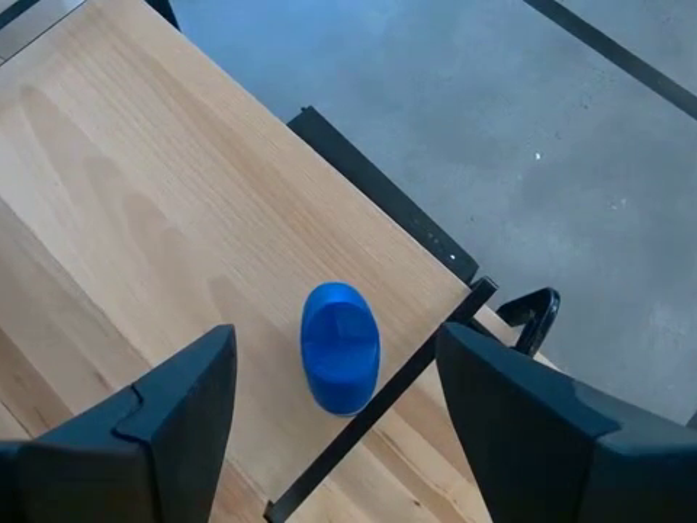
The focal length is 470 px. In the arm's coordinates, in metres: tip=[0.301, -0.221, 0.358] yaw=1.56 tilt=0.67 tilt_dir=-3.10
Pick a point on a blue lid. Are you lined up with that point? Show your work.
Blue lid: pixel (340, 339)
Going straight down, the gripper lands at: (331, 379)
Offset right in the picture: about 0.005 m
Offset up in the picture: about 0.020 m
Picture right, in the arm's axes = (cos(yaw), sin(yaw)) = (cos(1.56), sin(1.56)) = (0.011, 1.000)
Picture up, in the arm's axes = (-sin(yaw), cos(yaw)) = (-1.000, 0.011)
Move = offset right * picture right + offset up * picture up = 0.005 * (0.011, 1.000) + 0.020 * (-1.000, 0.011) = (-0.020, 0.005) m
Goal = tip + move = (0.301, -0.221) + (-0.020, 0.005) = (0.281, -0.216) m
Distance to move = sqrt((-0.020)^2 + 0.005^2) = 0.021 m
Lined up (within 0.02 m)? 0.021 >= 0.02, so no
